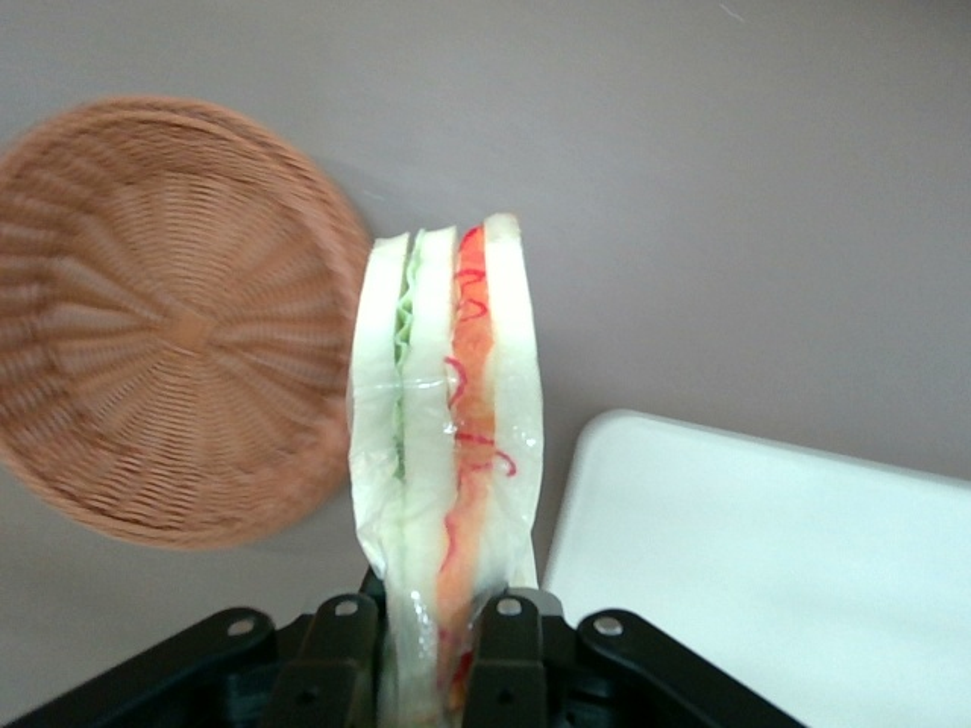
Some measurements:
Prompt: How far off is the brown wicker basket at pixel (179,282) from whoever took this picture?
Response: 41.1 centimetres

